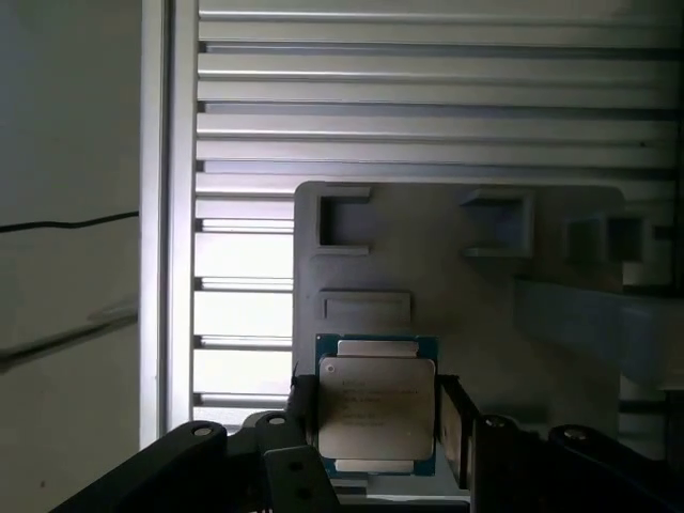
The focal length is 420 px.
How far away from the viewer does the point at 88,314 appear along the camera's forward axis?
113.2 centimetres

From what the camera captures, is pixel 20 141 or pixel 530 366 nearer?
pixel 530 366

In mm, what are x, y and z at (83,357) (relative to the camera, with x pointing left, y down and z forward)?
(702, 260, 1133)

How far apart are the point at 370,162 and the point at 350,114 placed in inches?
1.37

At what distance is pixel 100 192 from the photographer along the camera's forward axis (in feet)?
3.699

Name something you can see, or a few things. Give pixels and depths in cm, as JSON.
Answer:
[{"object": "single grey fixture", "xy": [470, 288], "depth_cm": 27.7}]

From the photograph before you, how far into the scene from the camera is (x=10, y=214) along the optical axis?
1131 millimetres

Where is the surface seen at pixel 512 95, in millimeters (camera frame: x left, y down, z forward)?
(-113, -111, 281)

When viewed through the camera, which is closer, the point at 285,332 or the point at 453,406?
the point at 453,406

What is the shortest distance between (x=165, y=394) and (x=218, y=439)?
0.210m

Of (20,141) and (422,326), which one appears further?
(20,141)

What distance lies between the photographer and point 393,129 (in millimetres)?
282

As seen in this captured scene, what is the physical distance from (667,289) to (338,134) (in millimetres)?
246

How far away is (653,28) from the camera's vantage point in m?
0.278

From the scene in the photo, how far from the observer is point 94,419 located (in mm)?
1136

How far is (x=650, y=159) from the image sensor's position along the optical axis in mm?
281

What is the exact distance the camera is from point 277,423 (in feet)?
0.385

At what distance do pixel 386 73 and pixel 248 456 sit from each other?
0.831 ft
